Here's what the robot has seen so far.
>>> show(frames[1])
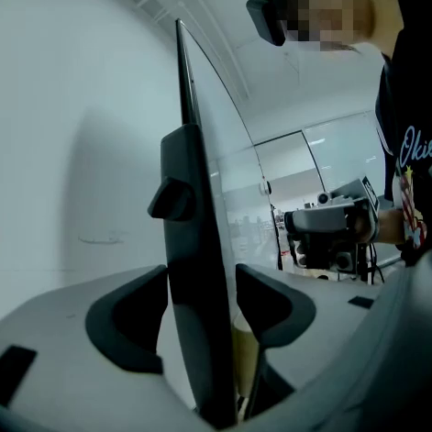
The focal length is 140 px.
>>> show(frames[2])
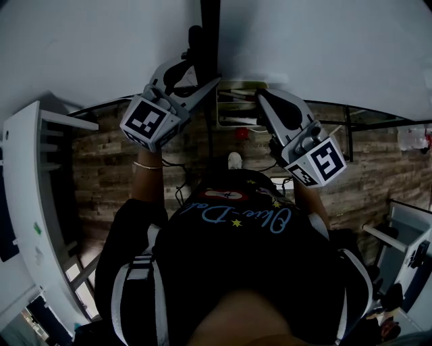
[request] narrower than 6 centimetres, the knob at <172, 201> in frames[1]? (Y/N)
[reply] Y
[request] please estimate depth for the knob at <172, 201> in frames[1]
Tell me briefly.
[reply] The estimated depth of the knob at <172, 201> in frames[1] from the camera is 9.4 centimetres.
